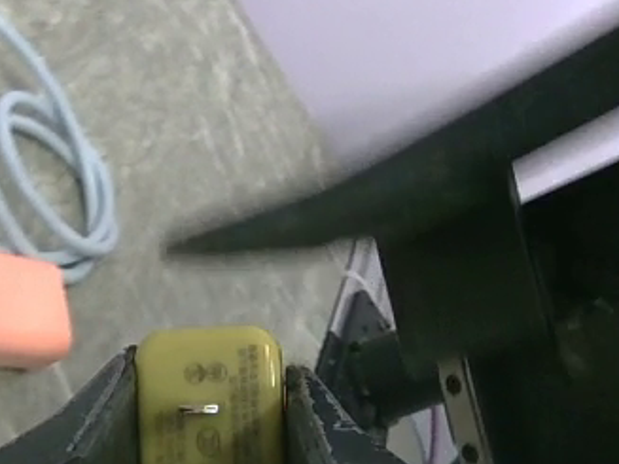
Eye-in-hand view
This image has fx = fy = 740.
### Could you estimate how far point [182, 269] is from the camera? I need it in inches. Tell me briefly.
Estimated at 16.9 in.

### Could you estimate how far point [163, 267] is from the camera? I need it in inches. Tell me briefly.
Estimated at 16.3 in.

### Could you estimate how far point [341, 135] is from the camera? I need it in inches. Tell me briefly.
Estimated at 30.6 in.

### Could you estimate how far point [430, 146] is from the camera? I need it in inches. Tell me briefly.
Estimated at 6.9 in.

### Could you estimate how far point [591, 317] is from the camera? I need it in inches. Tell me briefly.
Estimated at 7.1 in.

### Could you estimate how far point [464, 375] is from the camera? I need it in inches. Tell me briefly.
Estimated at 8.1 in.

